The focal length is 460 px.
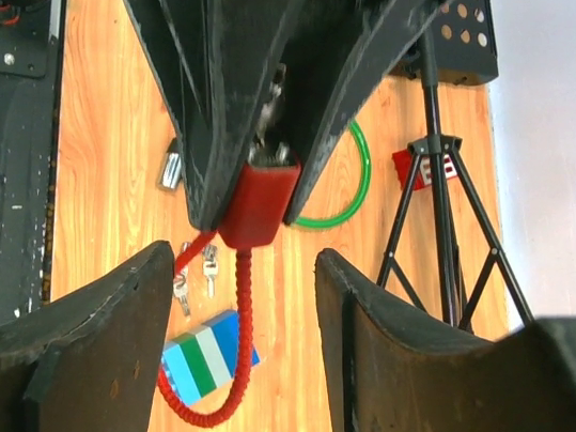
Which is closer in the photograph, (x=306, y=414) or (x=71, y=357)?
(x=71, y=357)

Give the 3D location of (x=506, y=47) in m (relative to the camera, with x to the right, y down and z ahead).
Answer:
(0.392, -0.304, 0.834)

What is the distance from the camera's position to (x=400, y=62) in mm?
691

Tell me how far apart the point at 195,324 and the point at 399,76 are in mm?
493

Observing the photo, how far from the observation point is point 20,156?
0.449m

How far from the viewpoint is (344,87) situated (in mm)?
109

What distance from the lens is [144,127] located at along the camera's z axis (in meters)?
0.519

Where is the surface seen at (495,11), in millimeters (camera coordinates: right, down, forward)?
(384, -381, 856)

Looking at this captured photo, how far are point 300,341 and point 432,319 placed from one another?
1.728ft

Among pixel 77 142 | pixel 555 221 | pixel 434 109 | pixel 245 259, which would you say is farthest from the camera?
pixel 555 221

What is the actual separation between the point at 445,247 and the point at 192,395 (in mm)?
376

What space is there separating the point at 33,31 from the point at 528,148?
0.760 meters

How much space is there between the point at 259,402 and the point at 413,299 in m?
0.246

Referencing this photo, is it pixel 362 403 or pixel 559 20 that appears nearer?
pixel 362 403

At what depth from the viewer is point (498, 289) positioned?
0.797 m

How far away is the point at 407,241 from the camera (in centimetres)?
69.9

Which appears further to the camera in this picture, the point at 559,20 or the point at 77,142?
the point at 559,20

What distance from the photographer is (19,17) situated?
45.6cm

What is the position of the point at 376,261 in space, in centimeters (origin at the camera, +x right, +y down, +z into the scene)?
(12.6, 6.4, 66.9)

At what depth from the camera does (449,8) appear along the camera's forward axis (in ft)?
2.423

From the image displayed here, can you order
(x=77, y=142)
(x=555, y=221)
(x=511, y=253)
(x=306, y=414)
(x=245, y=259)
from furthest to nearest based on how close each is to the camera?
(x=511, y=253), (x=555, y=221), (x=306, y=414), (x=77, y=142), (x=245, y=259)

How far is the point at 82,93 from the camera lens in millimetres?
488

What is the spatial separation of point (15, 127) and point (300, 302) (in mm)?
387
